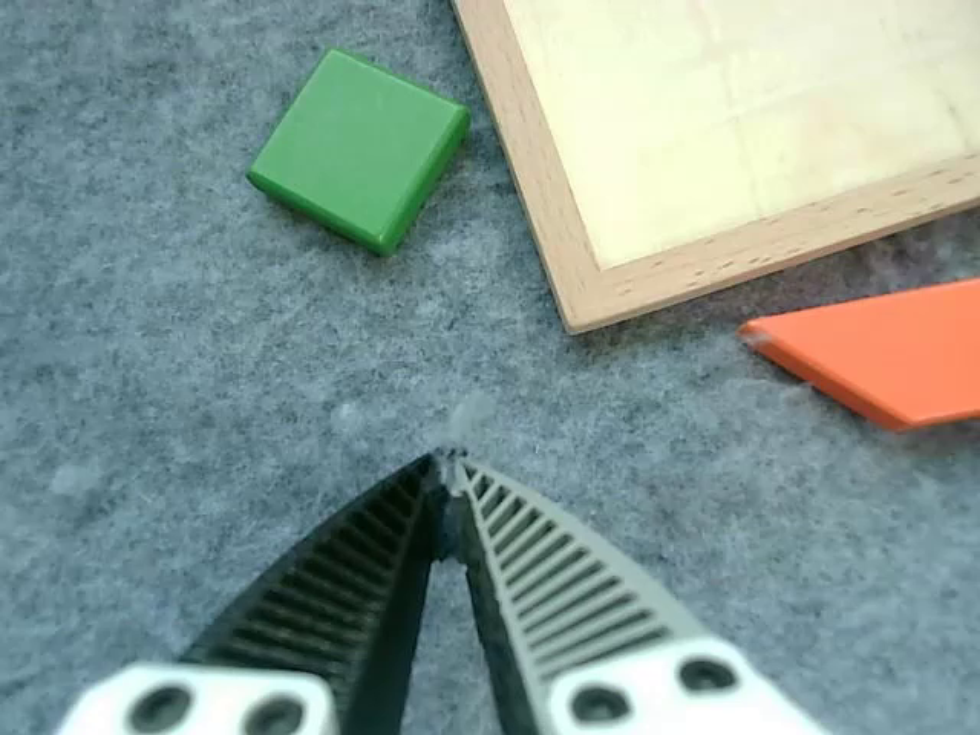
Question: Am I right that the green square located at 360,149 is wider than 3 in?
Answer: no

